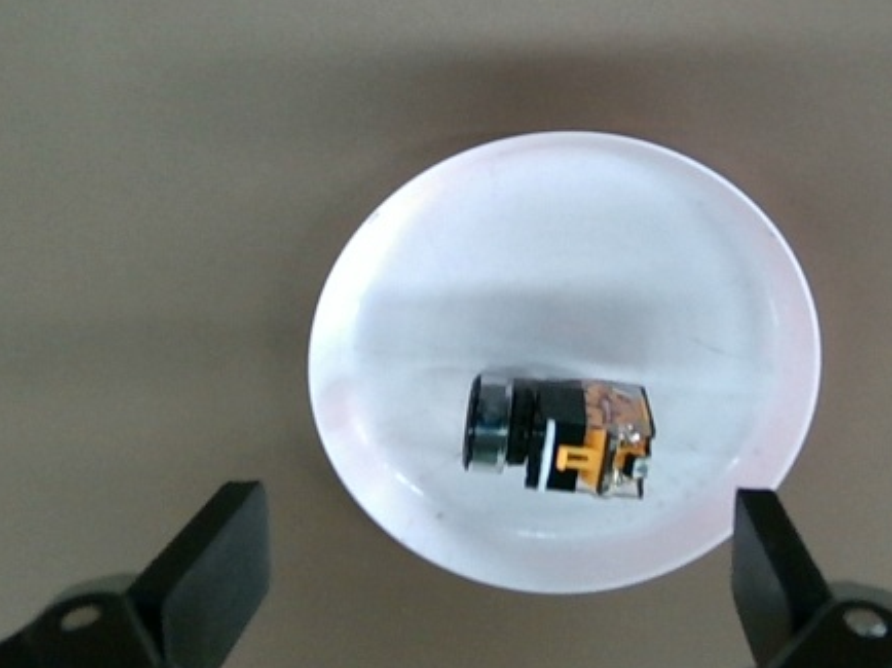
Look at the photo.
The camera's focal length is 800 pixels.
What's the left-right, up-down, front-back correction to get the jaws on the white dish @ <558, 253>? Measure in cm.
Right: 1.1 cm, up: 3.1 cm, forward: 13.3 cm.
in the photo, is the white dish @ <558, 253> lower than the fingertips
No.
